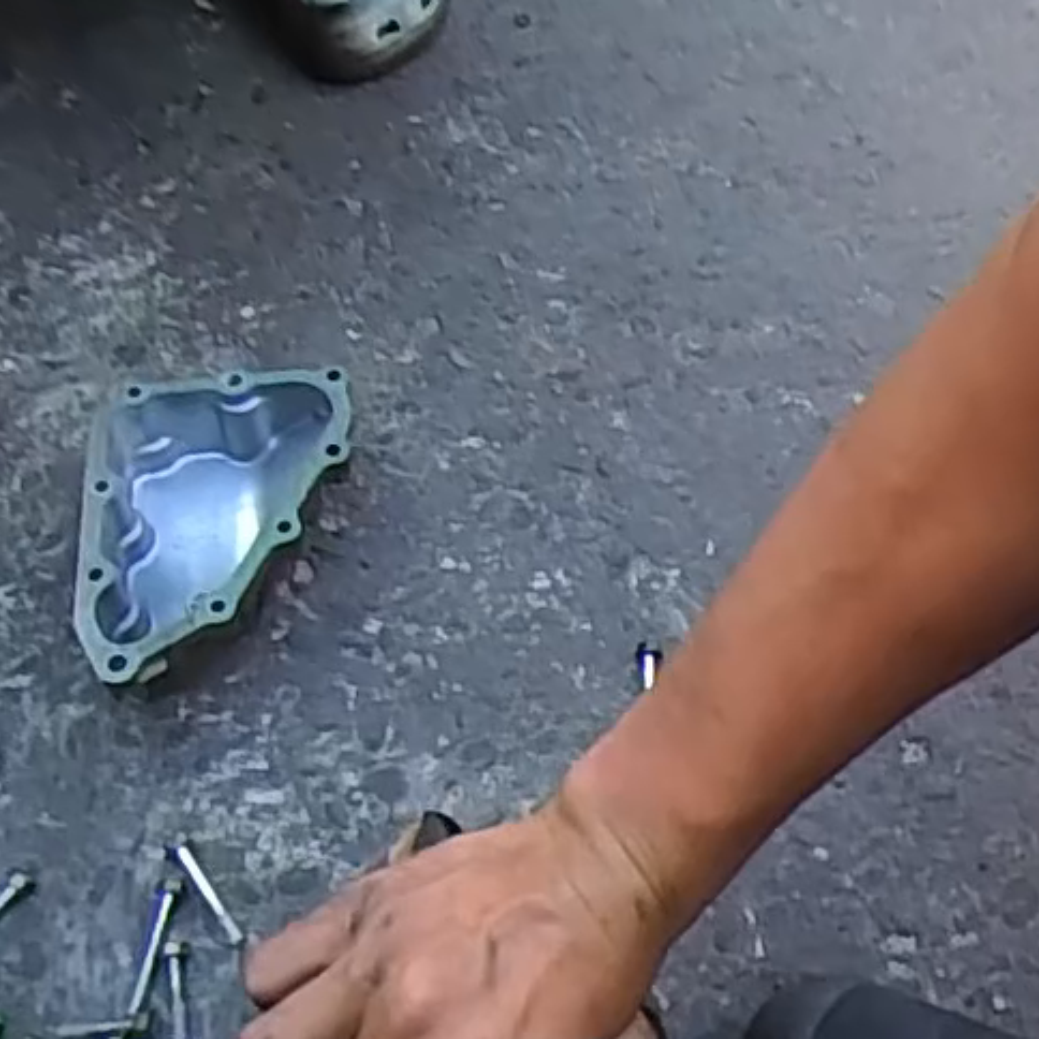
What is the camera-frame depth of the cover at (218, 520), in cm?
55.9
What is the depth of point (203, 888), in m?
0.492
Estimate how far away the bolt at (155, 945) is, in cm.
48.5
